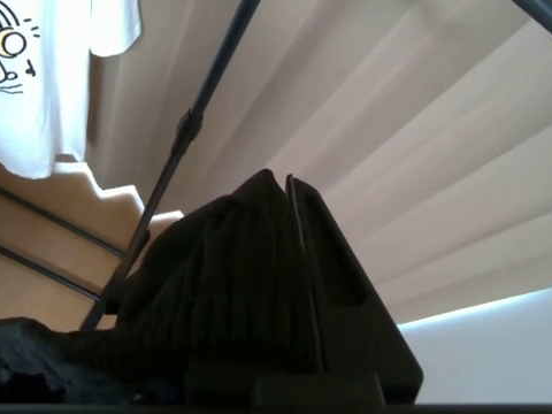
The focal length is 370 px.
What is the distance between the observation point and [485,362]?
1069mm

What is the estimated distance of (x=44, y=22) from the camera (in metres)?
0.607

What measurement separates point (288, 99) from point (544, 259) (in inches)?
29.29

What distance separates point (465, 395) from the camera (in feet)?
3.500

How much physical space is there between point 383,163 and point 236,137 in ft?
1.272

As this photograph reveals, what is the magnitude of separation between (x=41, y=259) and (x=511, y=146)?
1260 millimetres

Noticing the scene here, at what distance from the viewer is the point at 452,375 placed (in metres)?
1.138

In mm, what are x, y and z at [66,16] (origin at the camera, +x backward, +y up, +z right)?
(-626, 332, -365)

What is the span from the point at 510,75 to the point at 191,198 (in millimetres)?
962

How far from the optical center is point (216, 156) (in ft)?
3.604

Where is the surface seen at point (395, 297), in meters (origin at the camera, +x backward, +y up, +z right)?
(-1.306, -0.308, 0.406)

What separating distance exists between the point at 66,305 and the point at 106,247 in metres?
0.218

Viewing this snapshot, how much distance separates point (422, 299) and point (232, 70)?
3.114 feet

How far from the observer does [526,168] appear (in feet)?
2.574

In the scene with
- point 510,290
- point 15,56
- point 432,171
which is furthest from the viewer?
point 510,290

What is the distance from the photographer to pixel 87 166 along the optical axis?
4.002 feet

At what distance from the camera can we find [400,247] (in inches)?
43.35

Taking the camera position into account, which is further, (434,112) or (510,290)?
(510,290)

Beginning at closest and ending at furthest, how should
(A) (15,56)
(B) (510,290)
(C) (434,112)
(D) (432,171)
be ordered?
1. (A) (15,56)
2. (C) (434,112)
3. (D) (432,171)
4. (B) (510,290)

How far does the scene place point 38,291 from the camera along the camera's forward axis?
3.498ft

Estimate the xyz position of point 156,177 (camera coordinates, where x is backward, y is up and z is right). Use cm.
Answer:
(-122.0, 9.7, -39.2)

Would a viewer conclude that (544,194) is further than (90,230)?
No

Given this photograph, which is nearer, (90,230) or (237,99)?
(237,99)
